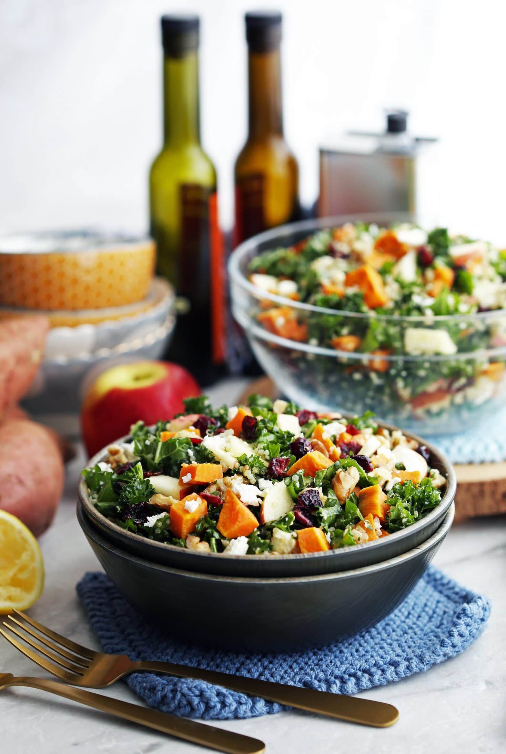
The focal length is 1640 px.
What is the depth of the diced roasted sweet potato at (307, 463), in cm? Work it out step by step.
Endpoints: (287, 475), (322, 453)
Actual size ≈ 2.7 cm
Apparent size = √((322 - 287)² + (475 - 453)²) = 41 px
Depth = focal length × actual size / apparent size = 1640 × 2.7 / 41 = 108.0 cm
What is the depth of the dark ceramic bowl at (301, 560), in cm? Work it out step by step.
Endpoints: (90, 522), (455, 480)
Actual size ≈ 22.9 cm
Apparent size = √((455 - 90)² + (522 - 480)²) = 367 px
Depth = focal length × actual size / apparent size = 1640 × 22.9 / 367 = 102.3 cm
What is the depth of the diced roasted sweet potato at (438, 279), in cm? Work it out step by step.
Endpoints: (448, 267), (433, 297)
Actual size ≈ 2.6 cm
Apparent size = √((448 - 433)² + (297 - 267)²) = 34 px
Depth = focal length × actual size / apparent size = 1640 × 2.6 / 34 = 125.4 cm
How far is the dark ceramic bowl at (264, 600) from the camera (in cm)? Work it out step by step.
Endpoints: (79, 524), (451, 524)
Actual size ≈ 23.5 cm
Apparent size = 451 - 79 = 372 px
Depth = focal length × actual size / apparent size = 1640 × 23.5 / 372 = 103.6 cm
